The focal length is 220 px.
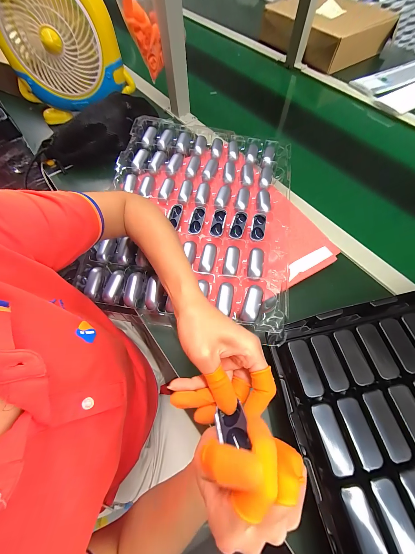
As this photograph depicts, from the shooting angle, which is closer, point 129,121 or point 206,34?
point 129,121

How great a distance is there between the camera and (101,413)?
0.779 ft

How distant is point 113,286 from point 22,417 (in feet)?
0.689

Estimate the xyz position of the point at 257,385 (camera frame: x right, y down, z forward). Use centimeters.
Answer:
(4.3, 9.2, 18.5)

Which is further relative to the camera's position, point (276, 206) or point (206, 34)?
point (206, 34)

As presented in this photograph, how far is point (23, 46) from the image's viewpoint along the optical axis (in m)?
0.498

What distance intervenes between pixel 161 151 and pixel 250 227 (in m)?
0.260

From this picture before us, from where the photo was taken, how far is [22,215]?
211mm

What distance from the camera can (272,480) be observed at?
12.6 cm

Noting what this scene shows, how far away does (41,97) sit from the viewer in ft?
1.758

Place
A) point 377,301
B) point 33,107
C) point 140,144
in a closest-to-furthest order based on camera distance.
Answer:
point 377,301 < point 140,144 < point 33,107

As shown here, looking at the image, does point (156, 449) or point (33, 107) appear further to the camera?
point (33, 107)

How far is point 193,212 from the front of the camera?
1.270 ft

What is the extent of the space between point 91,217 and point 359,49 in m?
0.959

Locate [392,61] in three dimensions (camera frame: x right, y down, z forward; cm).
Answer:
(62.8, -72.9, 73.9)

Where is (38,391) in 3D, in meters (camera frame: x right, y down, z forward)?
(-0.138, 0.094, 0.178)

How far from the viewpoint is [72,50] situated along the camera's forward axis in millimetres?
466

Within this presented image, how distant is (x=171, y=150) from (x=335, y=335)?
1.490ft

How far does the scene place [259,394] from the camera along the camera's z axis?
184 mm

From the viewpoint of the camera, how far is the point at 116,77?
511mm

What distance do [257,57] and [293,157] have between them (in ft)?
1.647

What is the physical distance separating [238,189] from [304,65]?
62.5 centimetres

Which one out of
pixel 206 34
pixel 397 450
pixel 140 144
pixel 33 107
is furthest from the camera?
pixel 206 34
